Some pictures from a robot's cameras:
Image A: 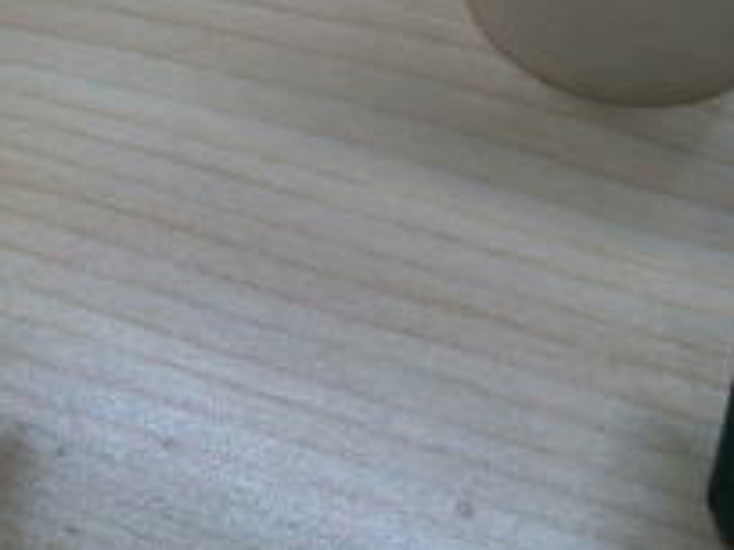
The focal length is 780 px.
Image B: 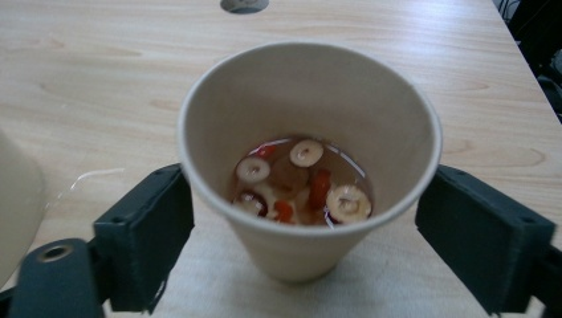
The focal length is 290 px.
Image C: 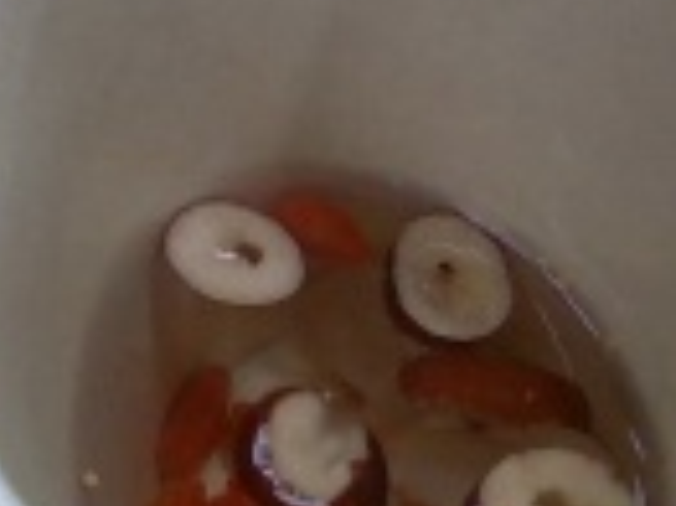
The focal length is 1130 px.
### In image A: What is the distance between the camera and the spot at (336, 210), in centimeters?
roughly 12cm

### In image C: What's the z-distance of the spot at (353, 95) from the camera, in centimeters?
roughly 12cm

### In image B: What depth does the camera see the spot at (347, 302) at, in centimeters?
roughly 13cm

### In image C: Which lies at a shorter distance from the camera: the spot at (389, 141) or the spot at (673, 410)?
the spot at (673, 410)

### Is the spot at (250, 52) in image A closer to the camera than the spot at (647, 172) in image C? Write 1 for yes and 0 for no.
0

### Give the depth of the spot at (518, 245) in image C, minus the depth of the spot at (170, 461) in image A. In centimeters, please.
3cm

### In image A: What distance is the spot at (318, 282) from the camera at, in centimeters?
roughly 11cm

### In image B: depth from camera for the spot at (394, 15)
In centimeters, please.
roughly 28cm

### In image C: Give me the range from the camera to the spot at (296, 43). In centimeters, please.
roughly 11cm

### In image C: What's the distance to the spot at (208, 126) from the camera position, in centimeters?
roughly 12cm

